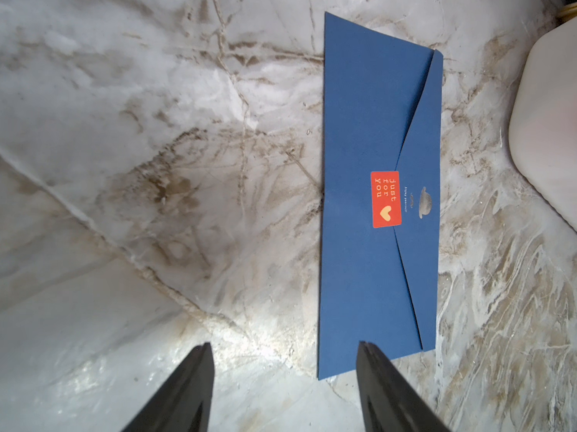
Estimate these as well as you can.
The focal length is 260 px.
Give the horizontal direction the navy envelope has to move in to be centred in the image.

left

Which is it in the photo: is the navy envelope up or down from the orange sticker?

up

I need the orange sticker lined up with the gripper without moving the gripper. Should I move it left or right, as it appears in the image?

left

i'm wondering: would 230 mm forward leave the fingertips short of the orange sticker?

nope

